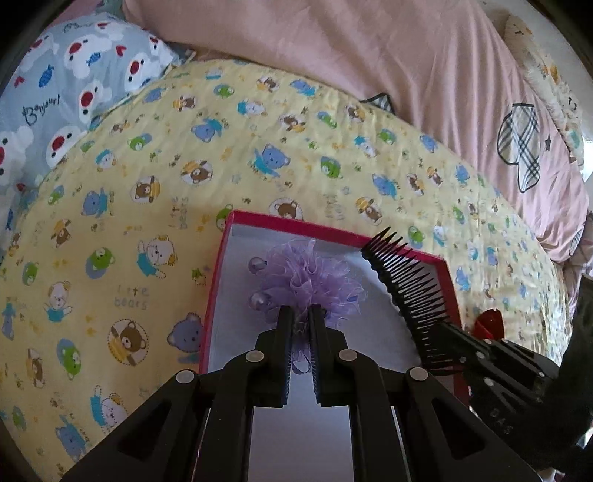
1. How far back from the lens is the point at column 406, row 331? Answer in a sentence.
Looking through the camera, the point at column 406, row 331 is about 173 millimeters away.
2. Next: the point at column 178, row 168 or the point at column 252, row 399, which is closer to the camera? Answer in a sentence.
Of the point at column 178, row 168 and the point at column 252, row 399, the one in front from the camera's view is the point at column 252, row 399.
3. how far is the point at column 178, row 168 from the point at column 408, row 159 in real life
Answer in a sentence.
Measured point to point, the point at column 408, row 159 and the point at column 178, row 168 are 273 millimeters apart.
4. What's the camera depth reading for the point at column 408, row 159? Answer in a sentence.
In this image, the depth of the point at column 408, row 159 is roughly 262 millimeters.
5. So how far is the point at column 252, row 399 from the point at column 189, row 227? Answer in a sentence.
The distance separating the point at column 252, row 399 and the point at column 189, row 227 is roughly 139 millimeters.
